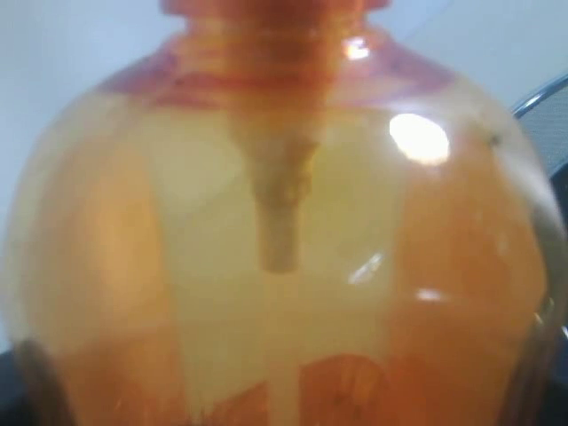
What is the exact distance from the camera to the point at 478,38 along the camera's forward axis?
48.2 centimetres

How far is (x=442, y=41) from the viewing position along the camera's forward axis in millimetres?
517

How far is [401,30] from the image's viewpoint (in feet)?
1.806

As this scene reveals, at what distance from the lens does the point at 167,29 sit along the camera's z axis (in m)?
0.439

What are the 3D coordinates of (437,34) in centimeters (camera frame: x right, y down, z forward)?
(19.0, -19.4, 53.7)

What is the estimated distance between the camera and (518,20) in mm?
469

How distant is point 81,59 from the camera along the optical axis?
0.417m

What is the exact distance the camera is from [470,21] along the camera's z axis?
522mm

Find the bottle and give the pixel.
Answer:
[284,266]

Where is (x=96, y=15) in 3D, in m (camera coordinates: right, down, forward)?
(-0.172, -0.165, 0.409)

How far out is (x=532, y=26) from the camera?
44.8 cm
